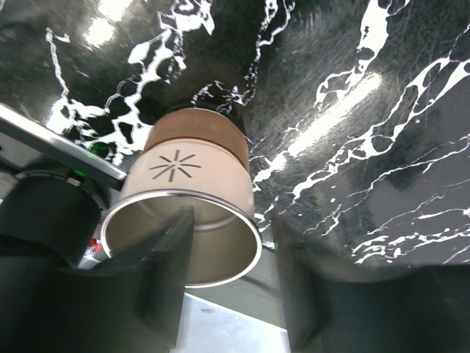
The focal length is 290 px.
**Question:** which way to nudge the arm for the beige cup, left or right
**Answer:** left

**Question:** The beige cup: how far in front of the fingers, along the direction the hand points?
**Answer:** about 0.008 m

